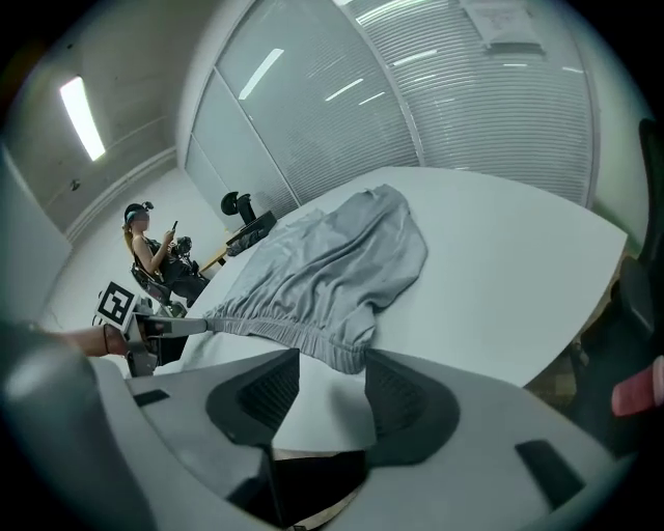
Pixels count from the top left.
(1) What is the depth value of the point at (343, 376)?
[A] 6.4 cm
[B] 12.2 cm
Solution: B
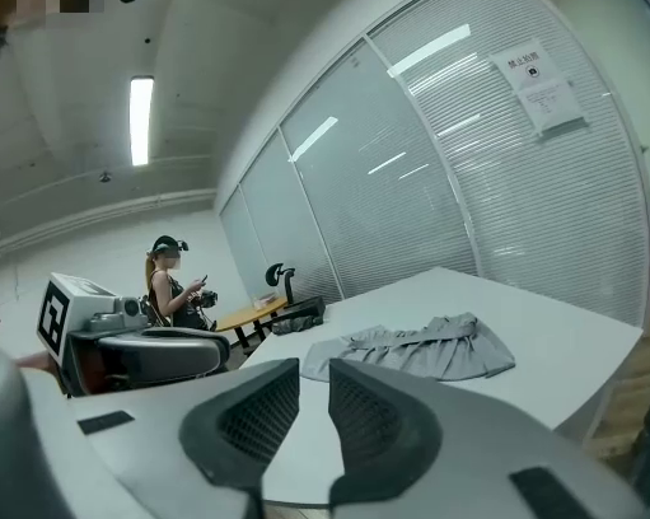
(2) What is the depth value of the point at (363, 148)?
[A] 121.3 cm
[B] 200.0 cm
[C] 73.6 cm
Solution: A
